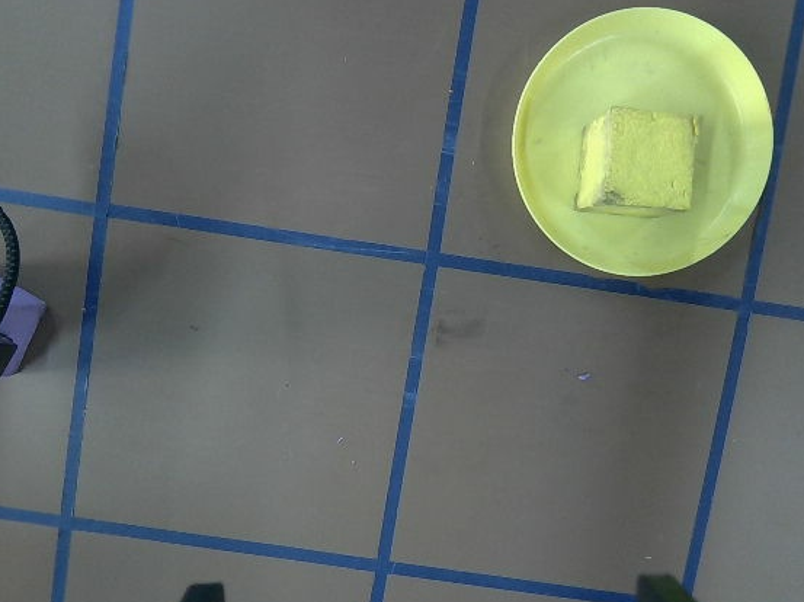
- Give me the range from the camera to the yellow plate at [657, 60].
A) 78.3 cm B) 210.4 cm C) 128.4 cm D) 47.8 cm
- D
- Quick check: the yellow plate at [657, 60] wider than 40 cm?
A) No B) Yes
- A
